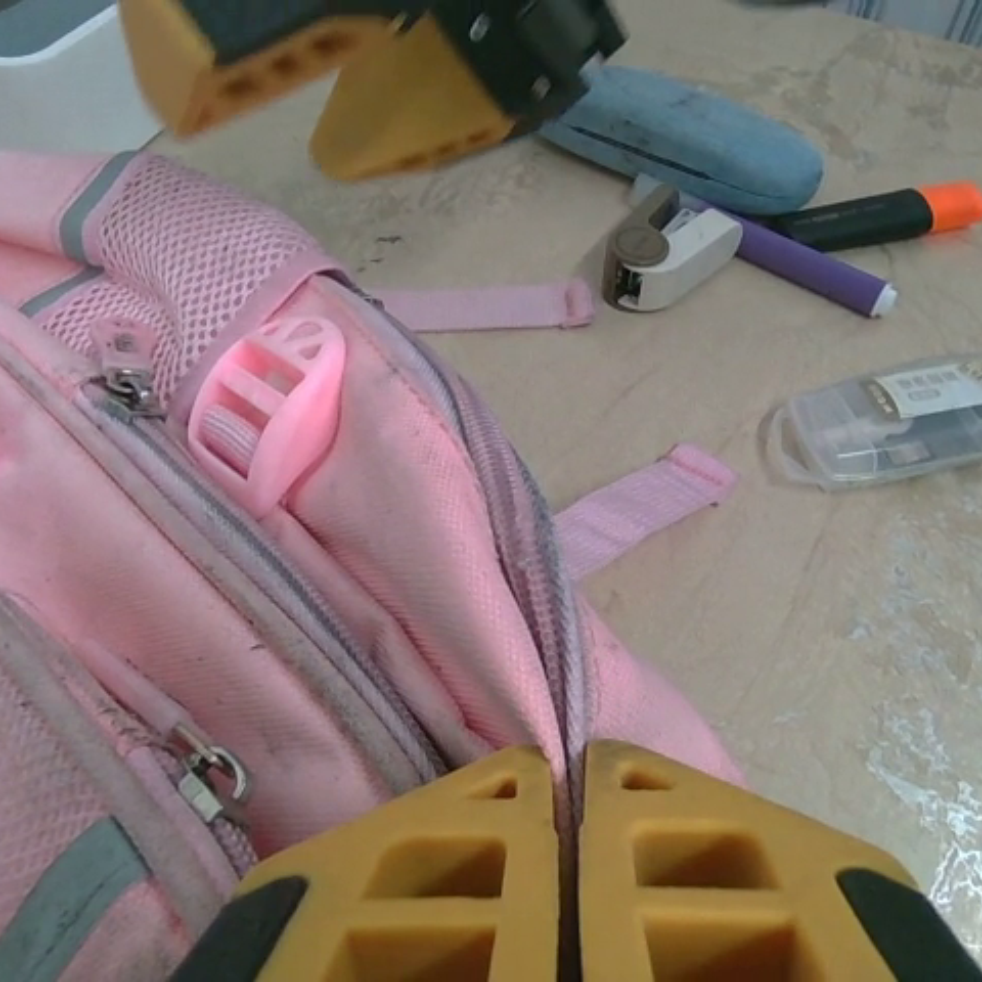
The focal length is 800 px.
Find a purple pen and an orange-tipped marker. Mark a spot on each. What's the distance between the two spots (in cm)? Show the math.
Purple pen: at (813, 269), depth ≈ 35.9 cm
Orange-tipped marker: at (874, 215), depth ≈ 37.9 cm
Offset in the image plane ≈ 4.7 cm
Depth offset = 37.9 - 35.9 = 2.0 cm
Straight-line distance = √(offset in the image plane² + depth offset²) = √(4.7² + 2.0²) = 5.1 cm
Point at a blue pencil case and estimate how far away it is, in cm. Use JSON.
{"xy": [680, 140], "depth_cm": 38.1}
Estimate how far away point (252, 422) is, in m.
0.133
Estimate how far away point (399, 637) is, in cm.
11.7
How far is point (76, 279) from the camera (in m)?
0.150
